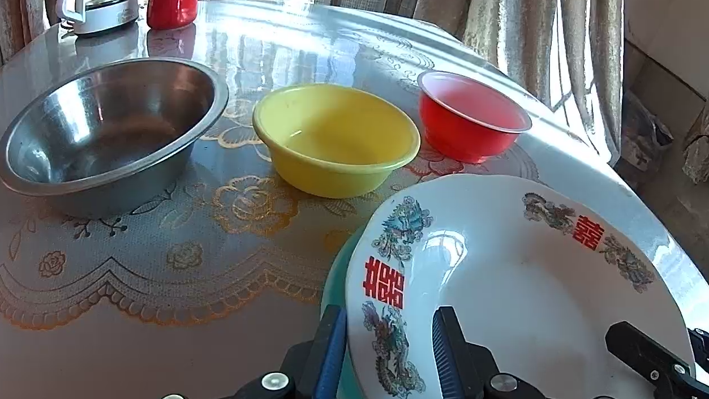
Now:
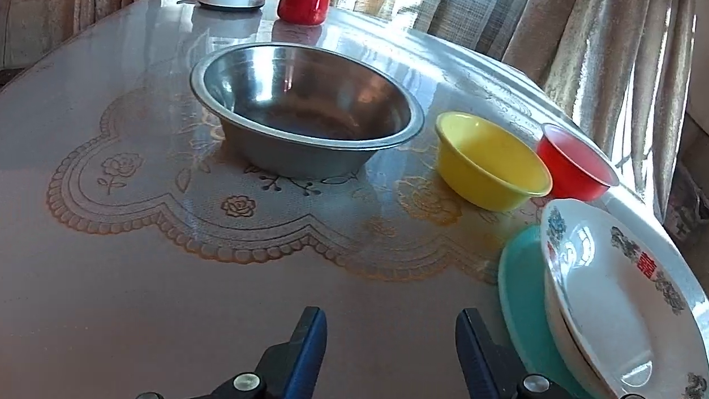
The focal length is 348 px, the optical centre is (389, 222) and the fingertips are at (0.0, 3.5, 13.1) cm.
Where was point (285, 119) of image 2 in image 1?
[112, 148]
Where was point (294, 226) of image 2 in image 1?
[95, 275]
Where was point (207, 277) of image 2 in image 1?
[17, 352]
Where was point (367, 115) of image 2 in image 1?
[180, 116]
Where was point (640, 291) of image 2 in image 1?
[580, 271]
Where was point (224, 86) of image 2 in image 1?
[27, 150]
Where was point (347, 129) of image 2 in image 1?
[167, 137]
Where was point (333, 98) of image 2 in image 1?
[146, 109]
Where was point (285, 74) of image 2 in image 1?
[96, 103]
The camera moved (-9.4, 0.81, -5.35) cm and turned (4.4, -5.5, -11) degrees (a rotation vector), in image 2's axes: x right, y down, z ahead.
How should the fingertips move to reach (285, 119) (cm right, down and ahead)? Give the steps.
Same point in image 1: (112, 148)
Lens distortion: too large to triangulate
Depth by eye ≈ 27.3 cm
Right of the camera ≈ -8.7 cm
Down from the camera ≈ -8.7 cm
From the fingertips = (right, down, depth) − fingertips = (-8.7, -8.7, 27.3) − (0.0, 3.5, 13.1) = (-8.7, -12.2, 14.2) cm
Between the fingers? no
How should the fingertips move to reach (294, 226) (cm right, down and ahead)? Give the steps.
Same point in image 1: (95, 275)
Lens distortion: too large to triangulate
Depth by eye ≈ 20.5 cm
Right of the camera = (x − centre x) × depth / focal length = (294 − 389) × 20.5 / 348 = -5.6 cm
Down from the camera = (y − centre y) × depth / focal length = (226 − 222) × 20.5 / 348 = 0.2 cm
From the fingertips = (right, down, depth) − fingertips = (-5.6, 0.2, 20.5) − (0.0, 3.5, 13.1) = (-5.6, -3.3, 7.4) cm
Between the fingers? no
